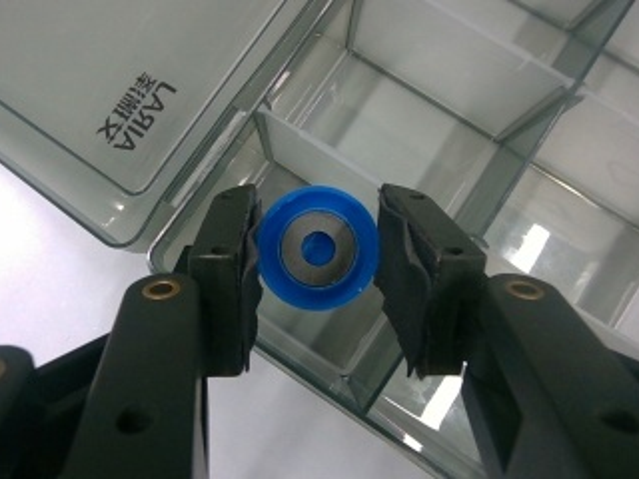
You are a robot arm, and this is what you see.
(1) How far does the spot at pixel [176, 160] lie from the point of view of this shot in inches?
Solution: 5.1
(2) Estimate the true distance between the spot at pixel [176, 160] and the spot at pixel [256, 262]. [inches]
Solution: 2.4
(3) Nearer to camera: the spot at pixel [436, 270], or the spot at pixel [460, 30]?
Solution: spot at pixel [436, 270]
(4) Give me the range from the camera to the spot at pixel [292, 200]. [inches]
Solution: 3.7
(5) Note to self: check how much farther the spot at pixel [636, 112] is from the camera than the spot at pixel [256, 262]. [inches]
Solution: 2.8
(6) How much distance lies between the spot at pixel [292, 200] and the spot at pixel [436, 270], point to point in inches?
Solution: 1.4
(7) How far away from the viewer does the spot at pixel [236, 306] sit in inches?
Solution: 3.0
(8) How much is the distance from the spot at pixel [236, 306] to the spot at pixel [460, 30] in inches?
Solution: 3.7
